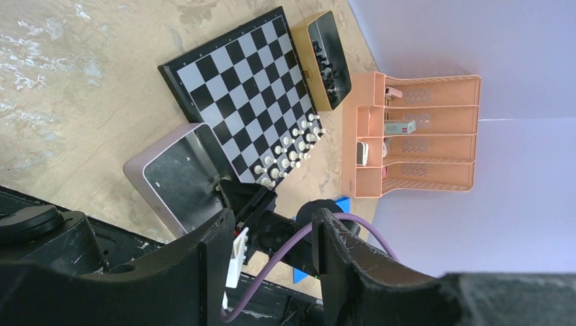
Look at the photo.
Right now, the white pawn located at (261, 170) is 37.6 cm from the gripper tips.
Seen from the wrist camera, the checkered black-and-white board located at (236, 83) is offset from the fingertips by 8.3 cm to the left.
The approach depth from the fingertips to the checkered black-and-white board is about 33.9 cm.
